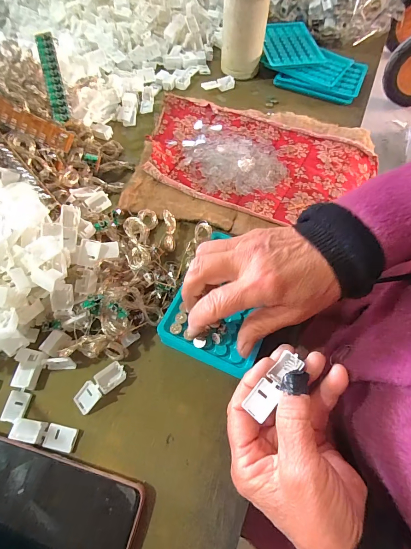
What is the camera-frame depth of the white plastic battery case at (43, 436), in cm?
26.7
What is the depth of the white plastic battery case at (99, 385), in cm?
28.4
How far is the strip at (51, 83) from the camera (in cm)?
37.4
